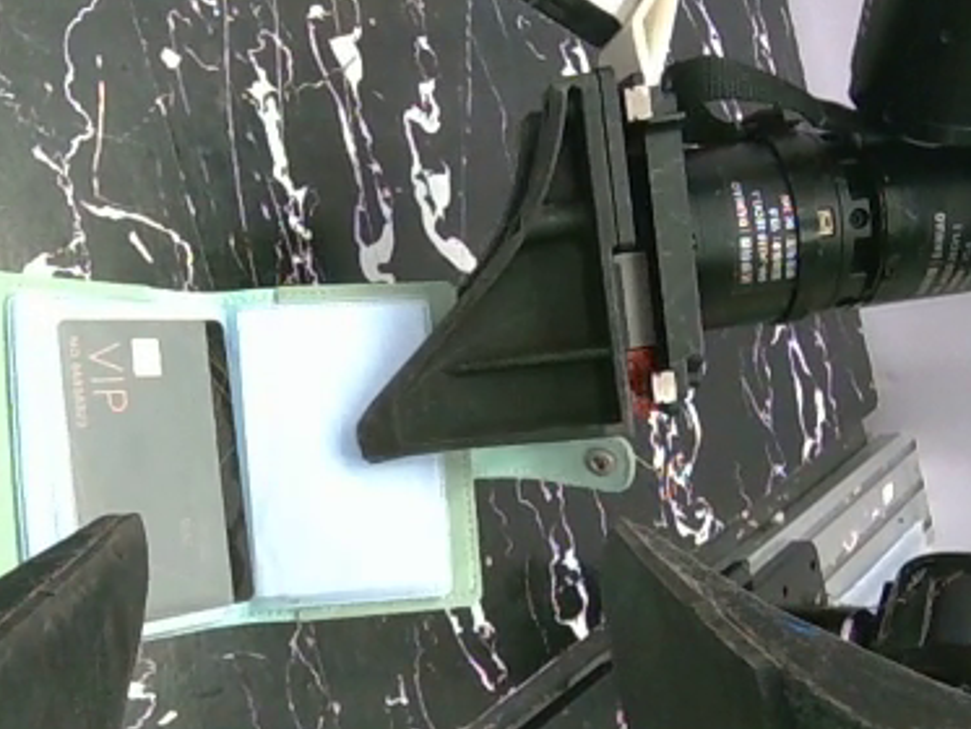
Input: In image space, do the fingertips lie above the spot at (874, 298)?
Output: No.
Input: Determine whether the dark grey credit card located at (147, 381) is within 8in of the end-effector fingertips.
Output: Yes.
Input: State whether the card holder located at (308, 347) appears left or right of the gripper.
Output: Easy: left.
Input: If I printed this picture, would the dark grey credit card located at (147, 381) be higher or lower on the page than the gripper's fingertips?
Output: In the picture, the dark grey credit card located at (147, 381) appears higher than the gripper's fingertips.
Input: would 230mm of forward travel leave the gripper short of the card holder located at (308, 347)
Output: No.
